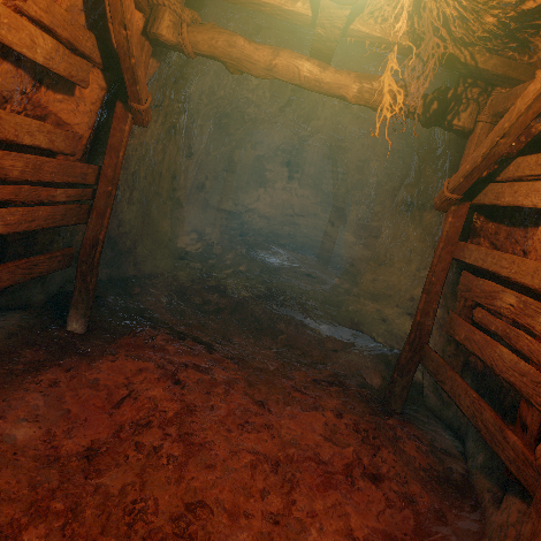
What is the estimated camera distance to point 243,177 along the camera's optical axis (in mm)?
16411

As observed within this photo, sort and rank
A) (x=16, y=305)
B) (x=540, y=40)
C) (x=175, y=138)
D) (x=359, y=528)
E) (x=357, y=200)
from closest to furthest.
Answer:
(x=359, y=528) → (x=540, y=40) → (x=16, y=305) → (x=175, y=138) → (x=357, y=200)

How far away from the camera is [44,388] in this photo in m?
3.64

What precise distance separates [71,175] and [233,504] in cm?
354

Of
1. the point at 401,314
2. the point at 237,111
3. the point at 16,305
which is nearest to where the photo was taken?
the point at 16,305

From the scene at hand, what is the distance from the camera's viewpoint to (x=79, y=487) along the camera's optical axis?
279 centimetres

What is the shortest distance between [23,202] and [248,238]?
1197 centimetres

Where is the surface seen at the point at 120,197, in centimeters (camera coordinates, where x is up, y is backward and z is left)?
(131, -651, 264)

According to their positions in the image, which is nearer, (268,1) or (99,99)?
(268,1)

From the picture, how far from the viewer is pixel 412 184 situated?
7114 millimetres

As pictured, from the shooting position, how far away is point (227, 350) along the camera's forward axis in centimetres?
542

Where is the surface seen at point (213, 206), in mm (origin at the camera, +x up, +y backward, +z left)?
(2677, -15034, 2319)

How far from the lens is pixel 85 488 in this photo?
9.20 ft

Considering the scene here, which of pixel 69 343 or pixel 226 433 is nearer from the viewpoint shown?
pixel 226 433

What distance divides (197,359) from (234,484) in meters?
1.76

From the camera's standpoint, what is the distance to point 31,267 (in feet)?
12.6

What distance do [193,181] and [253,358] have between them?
7527 mm

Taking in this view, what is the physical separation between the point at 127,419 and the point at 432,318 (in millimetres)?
3536

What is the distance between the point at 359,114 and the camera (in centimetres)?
783

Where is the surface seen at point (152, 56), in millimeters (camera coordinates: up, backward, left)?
(2909, -4829, 1598)

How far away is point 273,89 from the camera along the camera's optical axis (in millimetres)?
7599

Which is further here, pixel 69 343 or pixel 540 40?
pixel 69 343

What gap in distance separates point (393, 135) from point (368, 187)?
1.81 m
